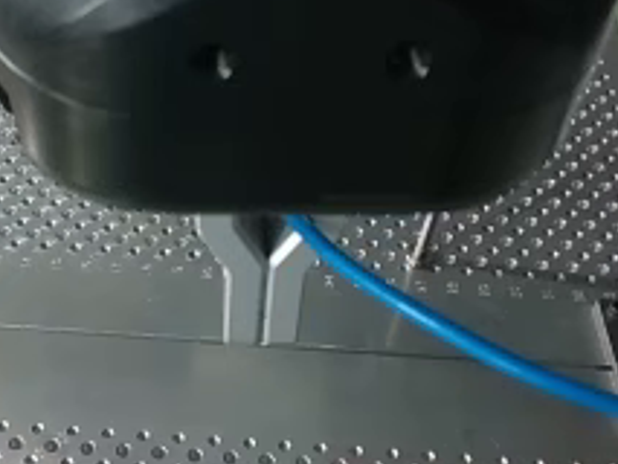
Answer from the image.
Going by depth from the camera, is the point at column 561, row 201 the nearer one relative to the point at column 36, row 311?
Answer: no
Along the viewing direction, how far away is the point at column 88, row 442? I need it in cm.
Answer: 47.6
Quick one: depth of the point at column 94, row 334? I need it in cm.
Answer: 52.6
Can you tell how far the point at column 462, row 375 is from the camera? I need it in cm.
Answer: 54.0
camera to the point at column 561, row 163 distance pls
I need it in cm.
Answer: 68.5
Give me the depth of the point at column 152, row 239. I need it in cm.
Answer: 58.7
